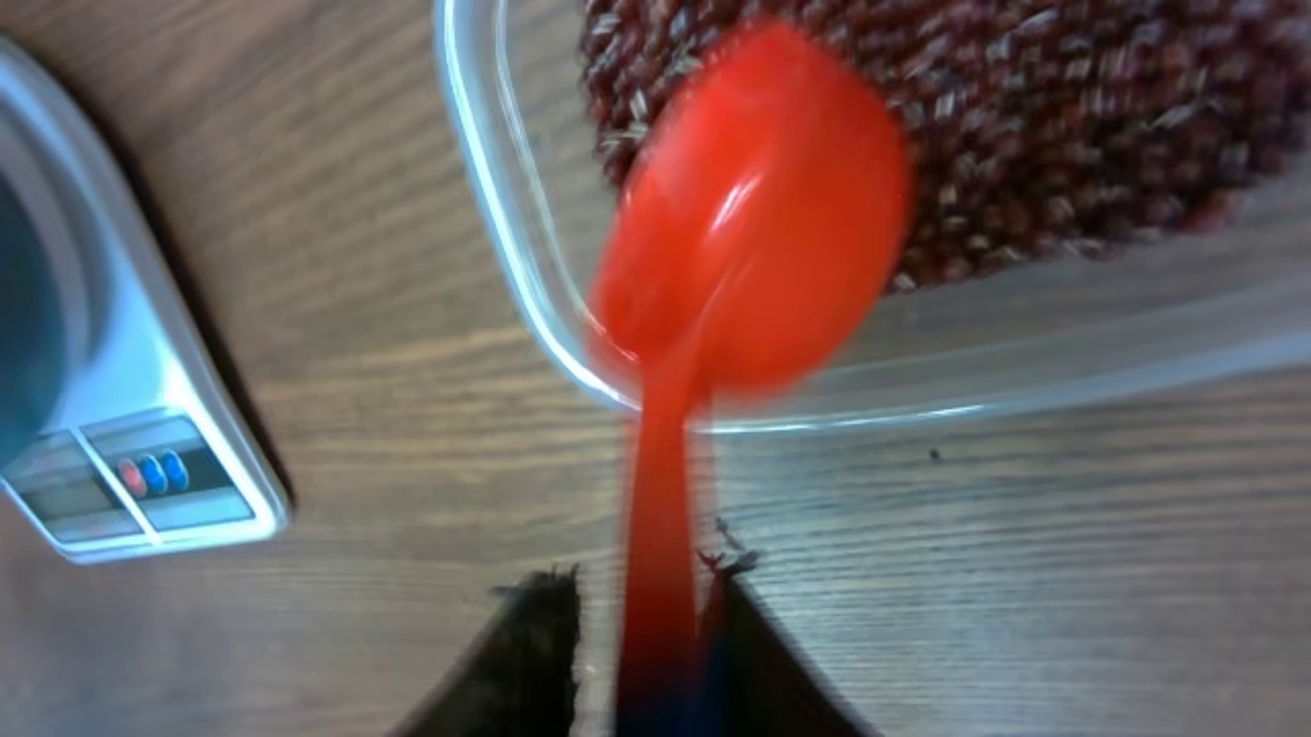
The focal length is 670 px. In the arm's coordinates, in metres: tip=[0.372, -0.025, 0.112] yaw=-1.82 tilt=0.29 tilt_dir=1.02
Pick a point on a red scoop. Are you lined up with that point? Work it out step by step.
Red scoop: at (763, 222)
Spot straight below the gripper: (758, 358)
Gap right in the picture ~ 0.007 m
Gap up in the picture ~ 0.050 m
Picture right, in the arm's axes = (cos(yaw), sin(yaw)) = (cos(-1.82), sin(-1.82)) = (-0.247, -0.969)
Picture up, in the arm's axes = (-sin(yaw), cos(yaw)) = (0.969, -0.247)
Move = gap right * picture right + gap up * picture up = 0.007 * (-0.247, -0.969) + 0.050 * (0.969, -0.247) = (0.047, -0.019) m
Goal = tip + move = (0.372, -0.025) + (0.047, -0.019) = (0.419, -0.044) m
Length of the move = sqrt(0.047**2 + (-0.019)**2) = 0.051 m
Lined up (within 0.02 m)? 0.051 >= 0.02, so no
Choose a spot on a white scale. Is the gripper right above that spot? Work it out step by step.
White scale: at (144, 480)
Spot straight below the gripper: (758, 358)
Gap right in the picture ~ -0.253 m
Gap up in the picture ~ -0.076 m
Picture right, in the arm's axes = (cos(yaw), sin(yaw)) = (cos(-1.82), sin(-1.82)) = (-0.247, -0.969)
Picture up, in the arm's axes = (-sin(yaw), cos(yaw)) = (0.969, -0.247)
Move = gap right * picture right + gap up * picture up = -0.253 * (-0.247, -0.969) + (-0.076) * (0.969, -0.247) = (-0.011, 0.264) m
Goal = tip + move = (0.372, -0.025) + (-0.011, 0.264) = (0.361, 0.239) m
Length of the move = sqrt((-0.011)**2 + 0.264**2) = 0.264 m
Lined up (within 0.02 m)? 0.264 >= 0.02, so no
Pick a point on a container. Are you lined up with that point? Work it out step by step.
Container: at (1062, 334)
Spot straight below the gripper: (758, 358)
Gap right in the picture ~ 0.079 m
Gap up in the picture ~ 0.016 m
Picture right, in the arm's axes = (cos(yaw), sin(yaw)) = (cos(-1.82), sin(-1.82)) = (-0.247, -0.969)
Picture up, in the arm's axes = (-sin(yaw), cos(yaw)) = (0.969, -0.247)
Move = gap right * picture right + gap up * picture up = 0.079 * (-0.247, -0.969) + 0.016 * (0.969, -0.247) = (-0.004, -0.081) m
Goal = tip + move = (0.372, -0.025) + (-0.004, -0.081) = (0.368, -0.106) m
Length of the move = sqrt((-0.004)**2 + (-0.081)**2) = 0.081 m
Lined up (within 0.02 m)? 0.081 >= 0.02, so no
